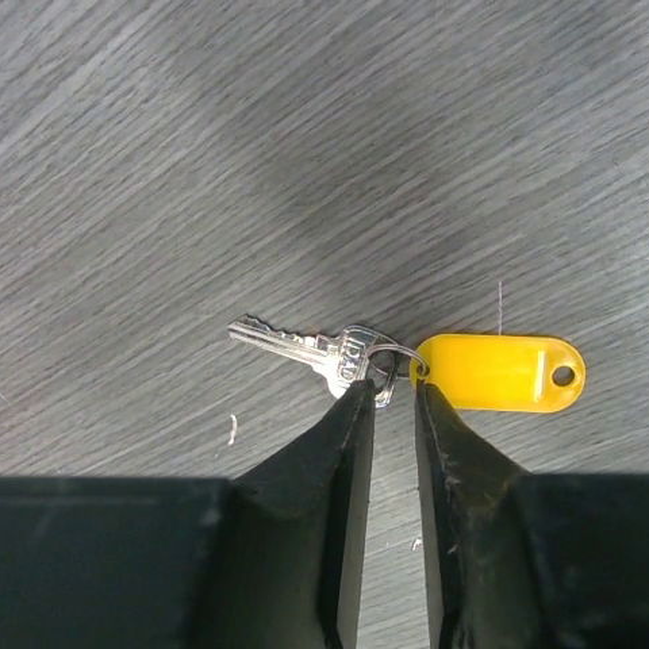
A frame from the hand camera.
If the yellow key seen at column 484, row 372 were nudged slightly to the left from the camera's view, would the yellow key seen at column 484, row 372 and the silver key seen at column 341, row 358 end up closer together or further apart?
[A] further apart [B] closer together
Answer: B
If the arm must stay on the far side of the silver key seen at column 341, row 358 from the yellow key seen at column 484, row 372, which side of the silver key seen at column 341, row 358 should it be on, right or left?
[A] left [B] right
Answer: A
